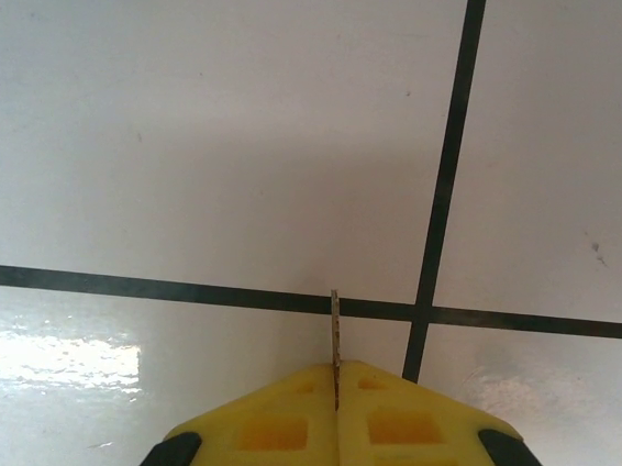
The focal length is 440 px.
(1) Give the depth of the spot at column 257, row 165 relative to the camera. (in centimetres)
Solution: That's 8.6 centimetres.
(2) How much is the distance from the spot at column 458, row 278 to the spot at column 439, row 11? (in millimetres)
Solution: ~56 millimetres
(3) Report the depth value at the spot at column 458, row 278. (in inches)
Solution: Roughly 3.7 inches.
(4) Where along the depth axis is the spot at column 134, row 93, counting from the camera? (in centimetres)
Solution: Estimated at 8.1 centimetres.
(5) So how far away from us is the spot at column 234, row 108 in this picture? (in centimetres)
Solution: Depth: 8.3 centimetres.
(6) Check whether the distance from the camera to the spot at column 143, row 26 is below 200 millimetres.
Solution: Yep
